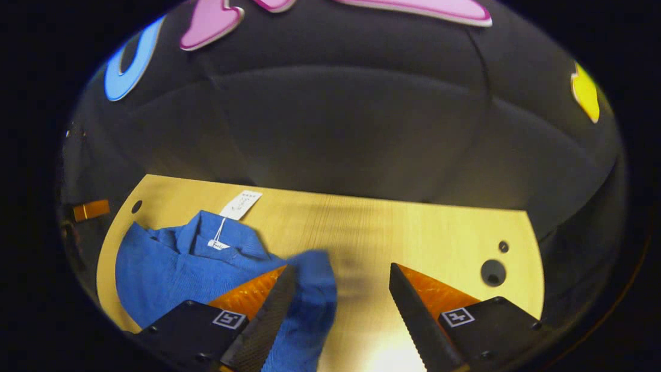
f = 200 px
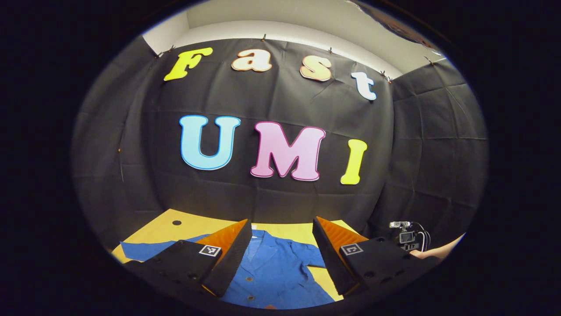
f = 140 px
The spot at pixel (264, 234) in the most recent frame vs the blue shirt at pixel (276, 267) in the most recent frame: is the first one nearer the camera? no
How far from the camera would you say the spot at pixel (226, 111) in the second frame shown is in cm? The depth is 65.3 cm.
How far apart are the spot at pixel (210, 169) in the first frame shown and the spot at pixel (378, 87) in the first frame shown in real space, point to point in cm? That's roughly 39.6 cm.
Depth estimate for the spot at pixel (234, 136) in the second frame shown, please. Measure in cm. Around 67.5 cm.
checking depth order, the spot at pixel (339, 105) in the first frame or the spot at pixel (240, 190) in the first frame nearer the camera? The spot at pixel (339, 105) in the first frame, I think.
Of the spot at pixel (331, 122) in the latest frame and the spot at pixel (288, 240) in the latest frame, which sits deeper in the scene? It's the spot at pixel (331, 122) in the latest frame.
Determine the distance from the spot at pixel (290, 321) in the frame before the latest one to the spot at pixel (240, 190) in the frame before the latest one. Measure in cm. My estimate is 31.2 cm.
